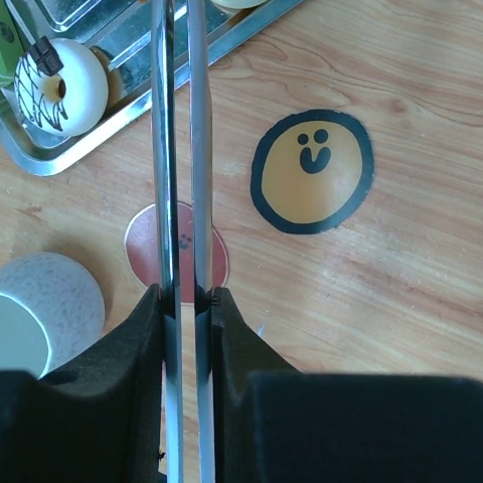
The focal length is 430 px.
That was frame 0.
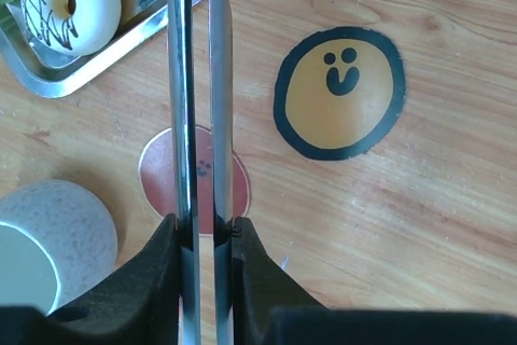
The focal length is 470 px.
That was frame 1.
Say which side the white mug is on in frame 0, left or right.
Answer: left
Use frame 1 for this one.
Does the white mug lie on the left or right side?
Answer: left
